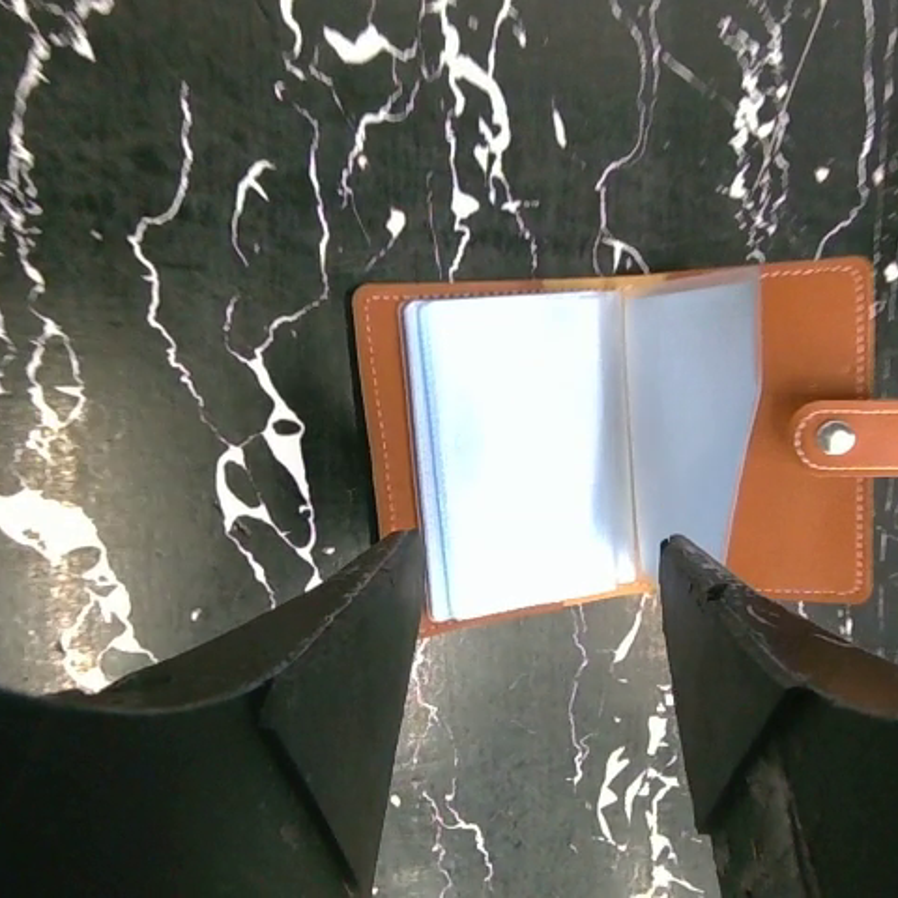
1. Given the gripper's current pointing direction, how far ahead of the fingertips is the card holder @ (799, 543)? Answer in centimeters.
4.2
2. lateral delta fingertips to the card holder @ (799, 543)
Answer in centimeters.
7.9 right
